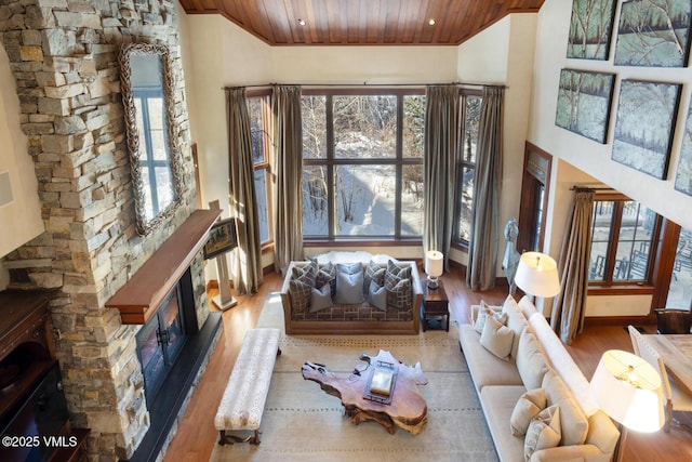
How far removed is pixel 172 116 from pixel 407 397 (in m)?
3.98

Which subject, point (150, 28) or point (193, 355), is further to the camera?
point (193, 355)

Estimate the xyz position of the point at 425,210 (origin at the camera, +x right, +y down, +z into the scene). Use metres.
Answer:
(1.36, -0.35, 9.03)

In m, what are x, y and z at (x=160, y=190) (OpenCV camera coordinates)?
(-1.98, -0.43, 5.64)

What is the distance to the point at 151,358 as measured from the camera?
5.77 meters

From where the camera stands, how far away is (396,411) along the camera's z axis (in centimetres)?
543

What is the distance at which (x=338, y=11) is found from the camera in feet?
24.9

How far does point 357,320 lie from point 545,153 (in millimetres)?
3413

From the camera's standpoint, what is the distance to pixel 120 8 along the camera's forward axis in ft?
15.8

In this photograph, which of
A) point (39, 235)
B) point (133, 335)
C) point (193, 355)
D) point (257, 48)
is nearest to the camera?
point (39, 235)

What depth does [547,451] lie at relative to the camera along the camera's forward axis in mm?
4352

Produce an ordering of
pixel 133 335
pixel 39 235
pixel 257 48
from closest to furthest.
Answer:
pixel 39 235, pixel 133 335, pixel 257 48

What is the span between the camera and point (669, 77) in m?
4.31

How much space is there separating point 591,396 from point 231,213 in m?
5.69

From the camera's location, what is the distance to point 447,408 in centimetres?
591

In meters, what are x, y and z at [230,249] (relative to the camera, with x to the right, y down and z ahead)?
(-1.70, 0.27, 7.83)

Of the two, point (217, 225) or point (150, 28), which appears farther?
point (217, 225)

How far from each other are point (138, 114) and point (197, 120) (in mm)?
2874

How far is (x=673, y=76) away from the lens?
4.26 meters

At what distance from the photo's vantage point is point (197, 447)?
545 centimetres

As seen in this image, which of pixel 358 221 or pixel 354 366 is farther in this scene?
pixel 358 221

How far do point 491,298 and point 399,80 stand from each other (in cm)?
381

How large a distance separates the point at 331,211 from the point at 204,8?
3.83 m
